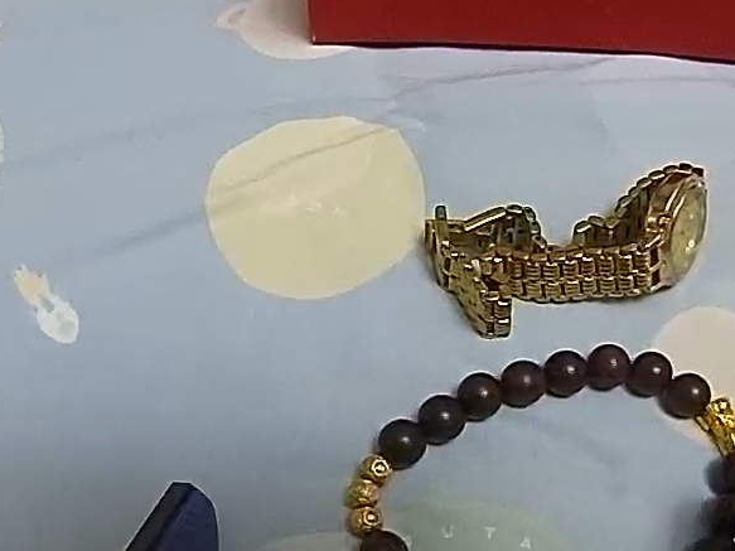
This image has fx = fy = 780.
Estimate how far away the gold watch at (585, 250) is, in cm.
15.6
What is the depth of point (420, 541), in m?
0.124
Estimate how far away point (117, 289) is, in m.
0.145
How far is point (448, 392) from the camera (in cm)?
13.9
